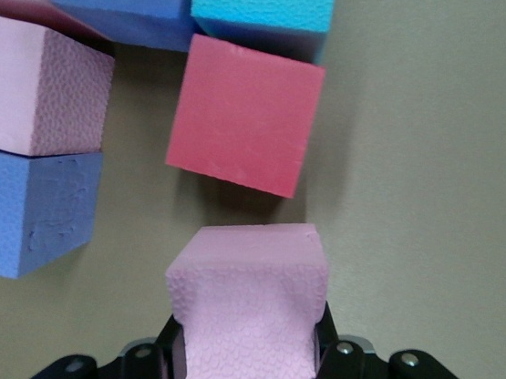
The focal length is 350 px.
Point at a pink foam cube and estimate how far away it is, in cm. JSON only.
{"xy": [46, 82], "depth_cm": 16.4}
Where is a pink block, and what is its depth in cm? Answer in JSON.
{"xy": [249, 100], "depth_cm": 15.4}
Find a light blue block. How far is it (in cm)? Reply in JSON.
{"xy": [38, 199], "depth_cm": 17.4}
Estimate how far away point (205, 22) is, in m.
0.156
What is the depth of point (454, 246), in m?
0.220
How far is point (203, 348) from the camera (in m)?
0.128
